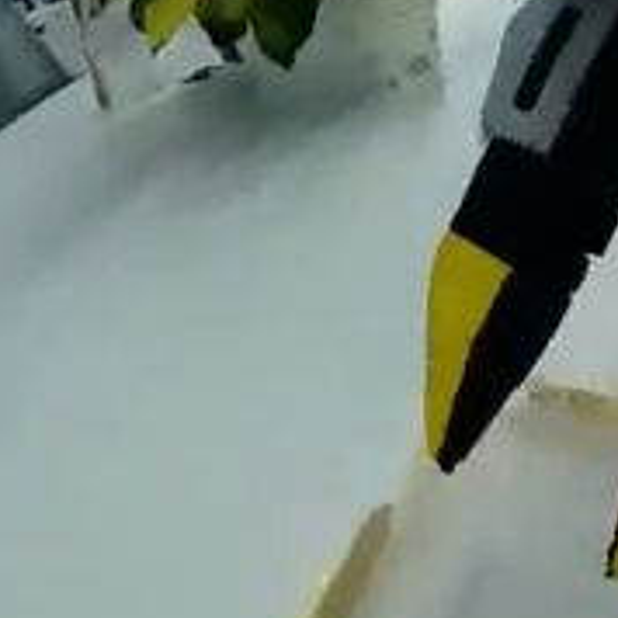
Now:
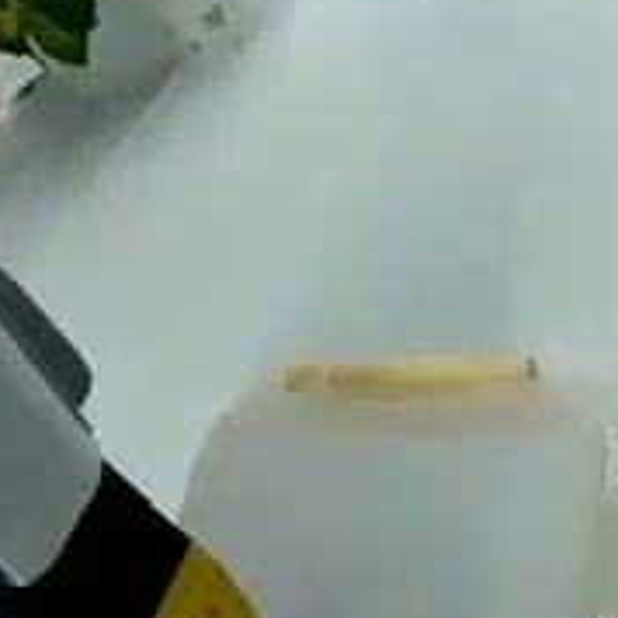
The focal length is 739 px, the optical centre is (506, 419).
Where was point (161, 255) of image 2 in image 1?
[342, 263]
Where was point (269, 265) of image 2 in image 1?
hidden
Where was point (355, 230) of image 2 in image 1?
hidden
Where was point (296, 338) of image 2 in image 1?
hidden
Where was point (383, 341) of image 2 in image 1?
[555, 391]
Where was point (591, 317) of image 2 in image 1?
out of view
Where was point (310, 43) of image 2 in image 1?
hidden
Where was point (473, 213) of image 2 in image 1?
out of view
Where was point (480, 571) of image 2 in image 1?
out of view
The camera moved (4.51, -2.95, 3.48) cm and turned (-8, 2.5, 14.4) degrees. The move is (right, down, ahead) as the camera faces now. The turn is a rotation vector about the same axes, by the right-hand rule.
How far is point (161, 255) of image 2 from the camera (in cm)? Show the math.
Same point in image 1: (342, 263)
Lens distortion: too large to triangulate
Depth ≈ 35.6 cm
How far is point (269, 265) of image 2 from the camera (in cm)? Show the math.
Same point in image 1: hidden, so can't triangulate
Depth ≈ 32.4 cm
